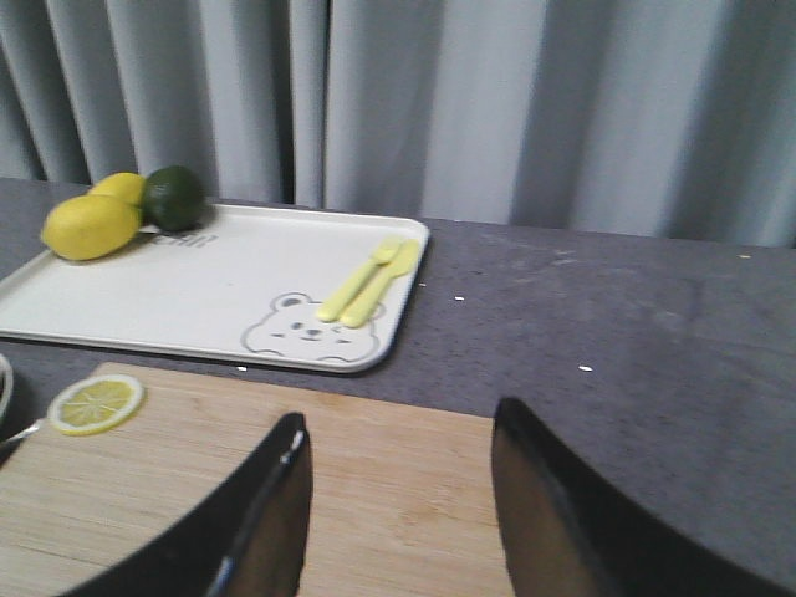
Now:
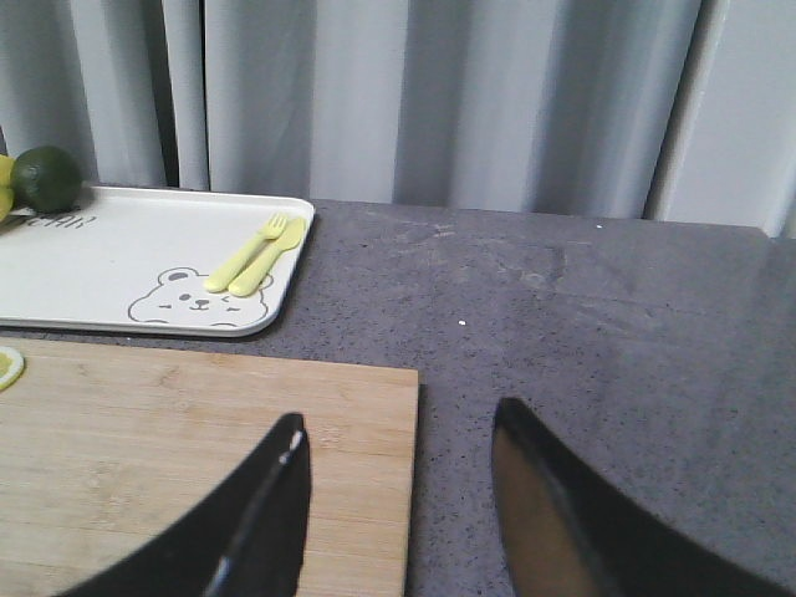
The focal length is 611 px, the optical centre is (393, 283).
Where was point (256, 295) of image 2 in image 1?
[367, 326]
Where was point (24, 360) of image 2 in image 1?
[143, 390]
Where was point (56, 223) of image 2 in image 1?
[180, 241]
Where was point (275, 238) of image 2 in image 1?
[387, 262]
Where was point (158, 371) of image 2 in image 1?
[269, 409]
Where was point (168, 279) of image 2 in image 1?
[282, 305]
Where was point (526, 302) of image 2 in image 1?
[660, 347]
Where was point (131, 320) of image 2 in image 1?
[245, 349]
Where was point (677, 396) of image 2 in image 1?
out of view
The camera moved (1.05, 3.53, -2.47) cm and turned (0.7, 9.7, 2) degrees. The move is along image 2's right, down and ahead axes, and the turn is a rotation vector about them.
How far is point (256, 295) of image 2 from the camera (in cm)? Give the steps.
Match in image 1: (367, 326)
Lens distortion: small
Without the rotation = (367, 326) rotated by (-0.7, -9.7, -2) degrees = (263, 337)
Parallax in y = 337 - 295 = 42 px
Pixels from centre = 337 - 283 = 54 px
Depth = (focal length * move down - pixels from centre * move ahead) / parallax = (611 * 3.53 - 54 * (-2.47)) / 42 = (2156.83 - (-133.38)) / 42 = 2290.21 / 42 = 54.5 cm
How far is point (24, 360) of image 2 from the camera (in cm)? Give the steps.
Match in image 1: (143, 390)
Lens distortion: small
Without the rotation = (143, 390) rotated by (-0.7, -9.7, -2) degrees = (16, 419)
Parallax in y = 419 - 360 = 59 px
Pixels from centre = 419 - 283 = 136 px
Depth = (focal length * move down - pixels from centre * move ahead) / parallax = (611 * 3.53 - 136 * (-2.47)) / 59 = (2156.83 - (-335.92)) / 59 = 2492.75 / 59 = 42.2 cm
